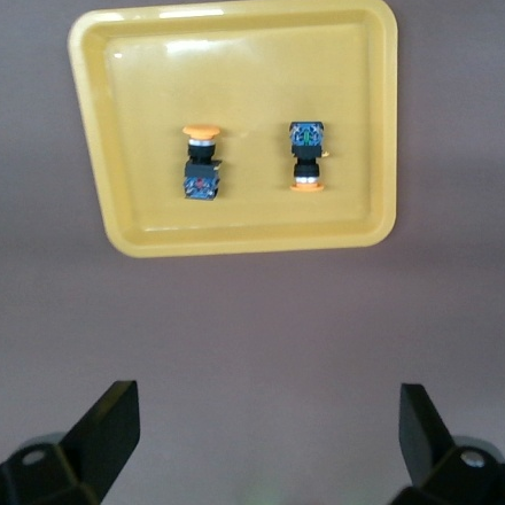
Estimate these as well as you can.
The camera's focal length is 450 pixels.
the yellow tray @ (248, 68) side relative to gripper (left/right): Left.
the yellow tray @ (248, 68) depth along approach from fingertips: 344 millimetres.
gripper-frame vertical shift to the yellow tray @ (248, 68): Up: 199 millimetres.
